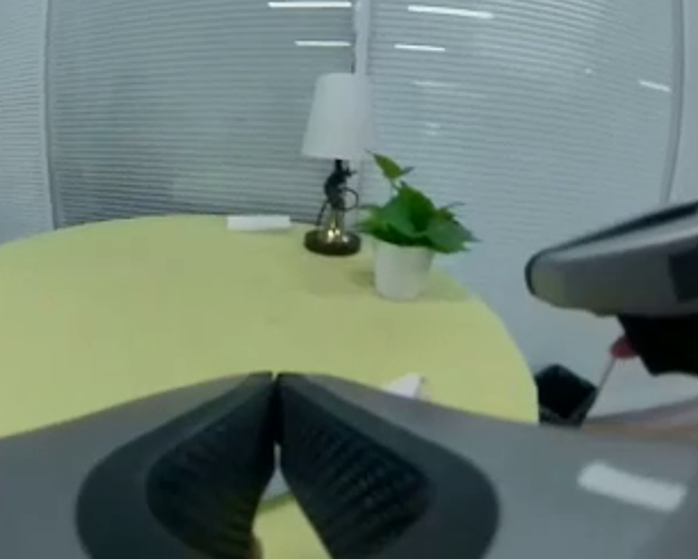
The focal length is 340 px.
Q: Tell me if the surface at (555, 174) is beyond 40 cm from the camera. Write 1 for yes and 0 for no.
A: 1
